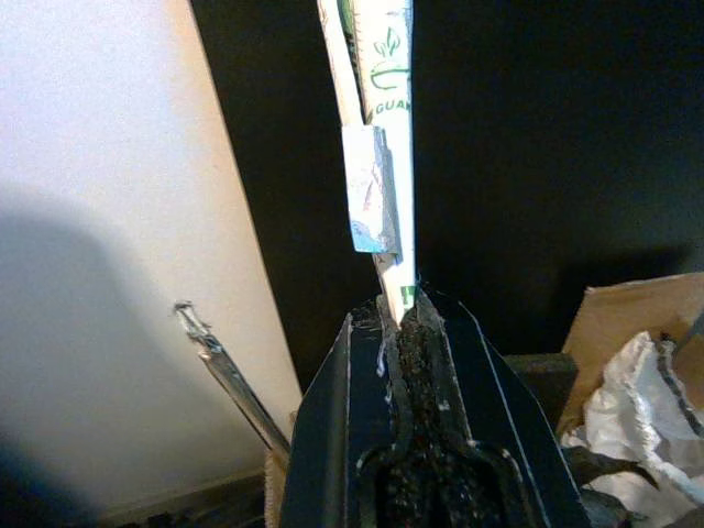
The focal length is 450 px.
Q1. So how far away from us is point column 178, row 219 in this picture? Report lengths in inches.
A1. 12.7 inches

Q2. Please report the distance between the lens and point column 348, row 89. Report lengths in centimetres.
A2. 8.4 centimetres

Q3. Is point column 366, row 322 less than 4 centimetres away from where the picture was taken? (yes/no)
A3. no

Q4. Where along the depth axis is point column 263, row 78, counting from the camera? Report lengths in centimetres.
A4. 26.2 centimetres

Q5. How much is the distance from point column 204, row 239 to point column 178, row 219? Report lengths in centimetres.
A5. 2.3 centimetres

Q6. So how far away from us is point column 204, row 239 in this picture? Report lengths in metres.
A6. 0.334 metres

